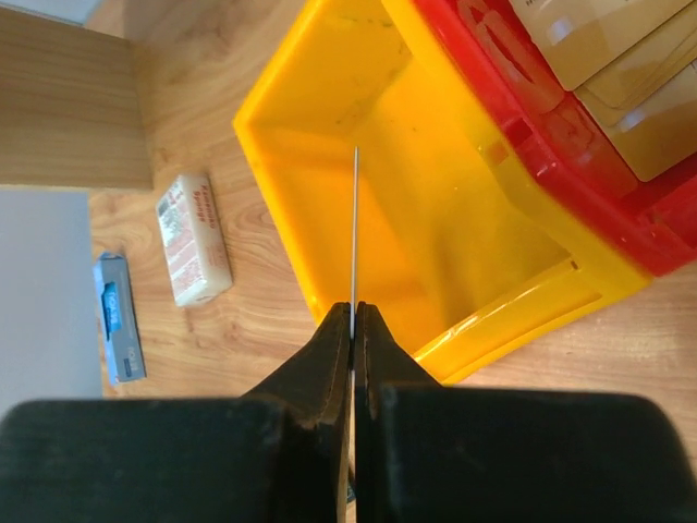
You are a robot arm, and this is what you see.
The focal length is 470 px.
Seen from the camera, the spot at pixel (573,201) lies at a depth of 14.0 centimetres.
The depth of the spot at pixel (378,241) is 26.6 centimetres.
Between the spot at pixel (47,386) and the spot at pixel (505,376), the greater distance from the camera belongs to the spot at pixel (47,386).
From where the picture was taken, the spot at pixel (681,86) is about 16.7 centimetres away.
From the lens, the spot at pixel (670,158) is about 17.2 centimetres away.
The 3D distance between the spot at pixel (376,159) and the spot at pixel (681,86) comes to 15.7 centimetres.
